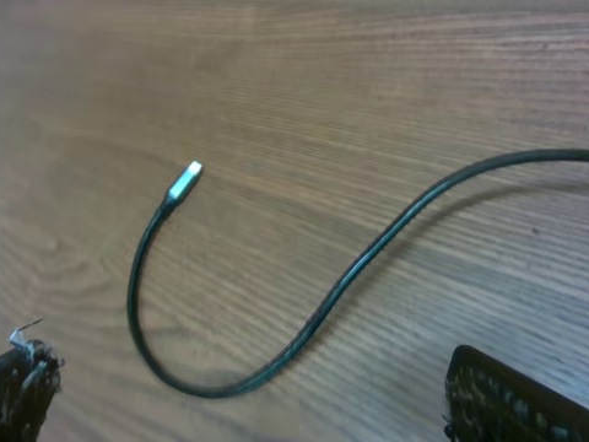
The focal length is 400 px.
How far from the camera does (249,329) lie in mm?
200

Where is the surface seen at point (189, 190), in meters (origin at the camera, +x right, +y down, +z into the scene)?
(-0.070, -0.020, 0.259)

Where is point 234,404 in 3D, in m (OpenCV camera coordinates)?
(-0.028, 0.086, 0.184)

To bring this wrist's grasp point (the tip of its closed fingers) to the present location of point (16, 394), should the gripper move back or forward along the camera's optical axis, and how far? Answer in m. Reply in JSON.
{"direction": "back", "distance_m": 0.023}

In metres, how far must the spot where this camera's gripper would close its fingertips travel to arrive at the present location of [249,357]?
0.104

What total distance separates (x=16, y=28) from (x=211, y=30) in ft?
1.222

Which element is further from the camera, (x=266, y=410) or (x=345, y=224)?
(x=345, y=224)

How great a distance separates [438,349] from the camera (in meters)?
0.171

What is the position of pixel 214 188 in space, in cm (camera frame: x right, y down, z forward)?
(-5.2, -2.1, 25.4)

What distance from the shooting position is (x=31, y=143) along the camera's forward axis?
1.166 ft

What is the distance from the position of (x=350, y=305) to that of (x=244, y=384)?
0.204ft

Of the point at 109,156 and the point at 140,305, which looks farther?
the point at 109,156

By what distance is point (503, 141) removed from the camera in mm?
209

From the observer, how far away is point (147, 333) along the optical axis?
21.6 cm

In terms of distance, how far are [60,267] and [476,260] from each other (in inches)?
10.07

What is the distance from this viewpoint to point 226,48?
0.326 metres

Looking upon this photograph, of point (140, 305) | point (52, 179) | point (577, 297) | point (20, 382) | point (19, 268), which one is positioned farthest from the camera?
point (52, 179)

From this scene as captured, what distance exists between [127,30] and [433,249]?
38.6 cm

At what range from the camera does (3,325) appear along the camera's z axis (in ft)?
0.827

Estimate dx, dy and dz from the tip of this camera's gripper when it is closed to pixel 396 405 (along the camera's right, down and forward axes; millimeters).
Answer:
(50, 41, 71)

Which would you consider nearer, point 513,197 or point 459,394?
point 459,394

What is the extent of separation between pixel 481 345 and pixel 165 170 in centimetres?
21.8

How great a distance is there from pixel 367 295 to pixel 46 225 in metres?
0.248

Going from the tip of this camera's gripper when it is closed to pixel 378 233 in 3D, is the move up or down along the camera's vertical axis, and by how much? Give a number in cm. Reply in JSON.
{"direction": "up", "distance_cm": 2.8}

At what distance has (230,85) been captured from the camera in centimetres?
30.0

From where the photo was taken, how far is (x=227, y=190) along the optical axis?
24.9 centimetres

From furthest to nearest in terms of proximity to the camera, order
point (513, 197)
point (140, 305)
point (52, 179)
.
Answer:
1. point (52, 179)
2. point (140, 305)
3. point (513, 197)
